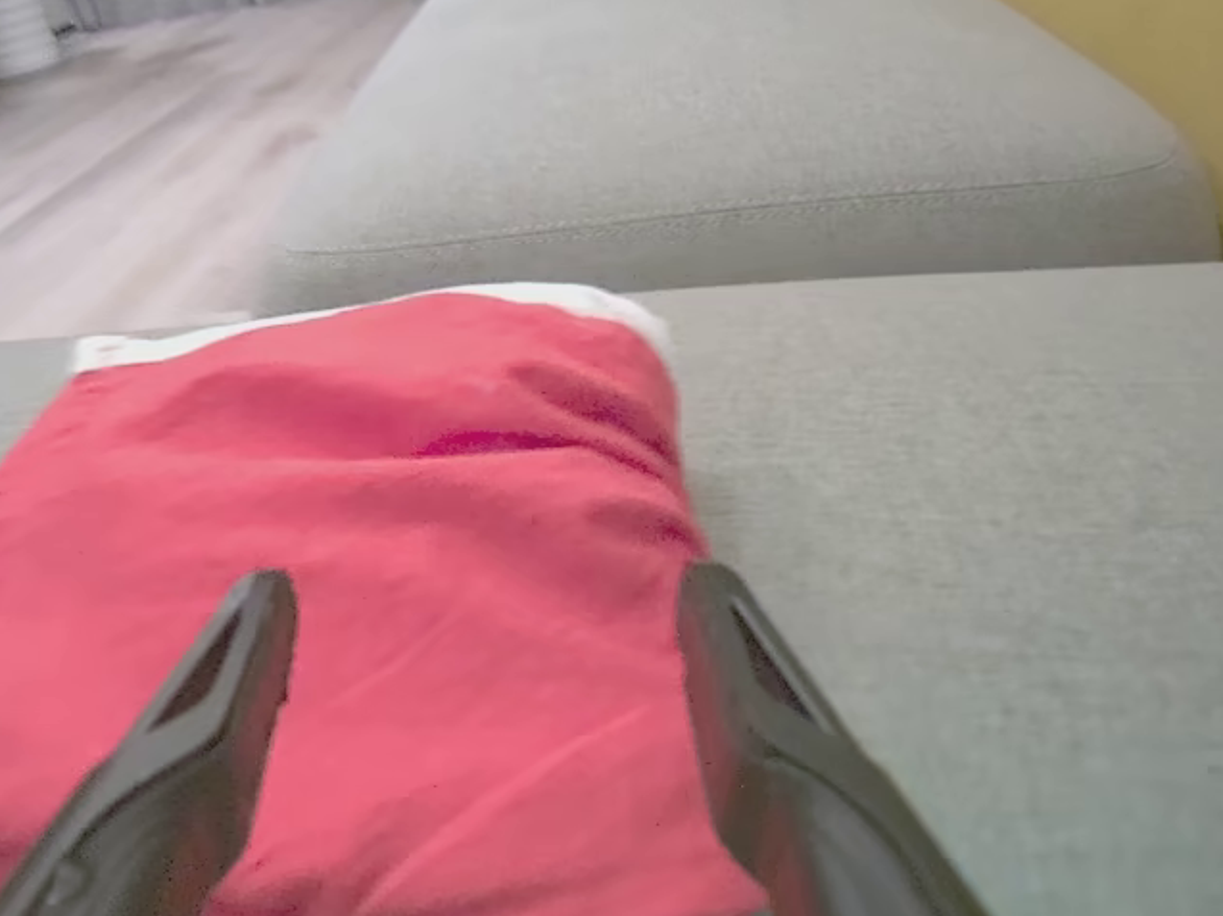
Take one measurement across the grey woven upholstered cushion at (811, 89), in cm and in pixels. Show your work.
True size ≈ 49.9 cm
Opposite edges: (346, 115), (1105, 74)
Size in pixels = sqrt((1105 - 346)^2 + (115 - 74)^2) = 760 px
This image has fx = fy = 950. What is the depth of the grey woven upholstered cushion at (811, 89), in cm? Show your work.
Depth = focal length * true size / size in pixels = 950 * 49.9 / 760 = 62.4 cm
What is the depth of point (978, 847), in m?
0.16
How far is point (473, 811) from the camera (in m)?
0.14
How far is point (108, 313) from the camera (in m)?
1.41
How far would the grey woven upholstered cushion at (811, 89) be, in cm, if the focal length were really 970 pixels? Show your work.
Depth = focal length * true size / size in pixels = 970 * 49.9 / 760 = 63.7 cm
